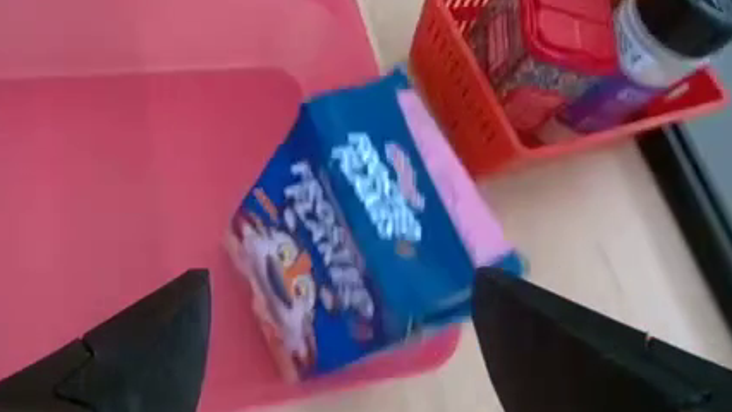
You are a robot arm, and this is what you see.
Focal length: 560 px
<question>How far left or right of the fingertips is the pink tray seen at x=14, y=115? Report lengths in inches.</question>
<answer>6 in left</answer>
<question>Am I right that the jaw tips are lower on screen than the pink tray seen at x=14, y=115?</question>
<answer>yes</answer>
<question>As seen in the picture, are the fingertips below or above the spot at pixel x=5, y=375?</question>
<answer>above</answer>
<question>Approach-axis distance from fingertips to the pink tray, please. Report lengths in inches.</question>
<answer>about 6 in</answer>
